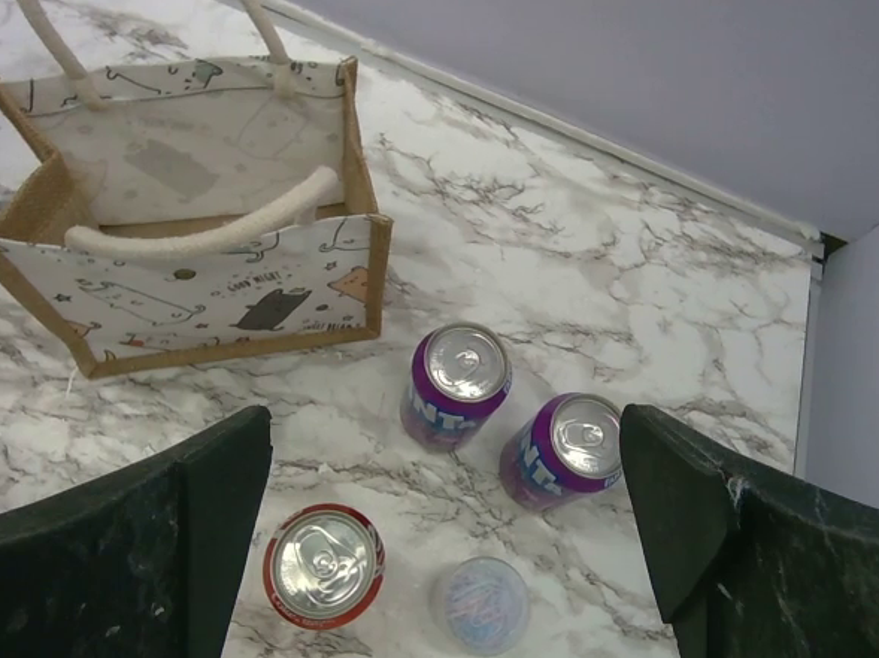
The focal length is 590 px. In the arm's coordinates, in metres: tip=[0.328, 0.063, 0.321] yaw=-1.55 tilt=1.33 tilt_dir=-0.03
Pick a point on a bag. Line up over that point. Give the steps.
Bag: at (144, 221)
Where the gripper would land: (377, 549)
Offset right in the picture ~ -0.204 m
Offset up in the picture ~ 0.250 m
Picture right, in the arm's axes = (cos(yaw), sin(yaw)) = (cos(-1.55), sin(-1.55)) = (0.021, -1.000)
Picture up, in the arm's axes = (-sin(yaw), cos(yaw)) = (1.000, 0.021)
Move = offset right * picture right + offset up * picture up = -0.204 * (0.021, -1.000) + 0.250 * (1.000, 0.021) = (0.246, 0.209) m
New position = tip + move = (0.328, 0.063) + (0.246, 0.209) = (0.574, 0.272) m
Length of the move = sqrt(0.246**2 + 0.209**2) = 0.323 m
Already lined up (within 0.02 m)? 0.323 >= 0.02, so no
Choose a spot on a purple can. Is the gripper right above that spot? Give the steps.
Purple can: at (458, 385)
Where the gripper would land: (377, 549)
Offset right in the picture ~ 0.039 m
Offset up in the picture ~ 0.084 m
Picture right, in the arm's axes = (cos(yaw), sin(yaw)) = (cos(-1.55), sin(-1.55)) = (0.021, -1.000)
Picture up, in the arm's axes = (-sin(yaw), cos(yaw)) = (1.000, 0.021)
Move = offset right * picture right + offset up * picture up = 0.039 * (0.021, -1.000) + 0.084 * (1.000, 0.021) = (0.085, -0.037) m
New position = tip + move = (0.328, 0.063) + (0.085, -0.037) = (0.413, 0.026) m
Length of the move = sqrt(0.085**2 + (-0.037)**2) = 0.093 m
Lined up (within 0.02 m)? 0.093 >= 0.02, so no
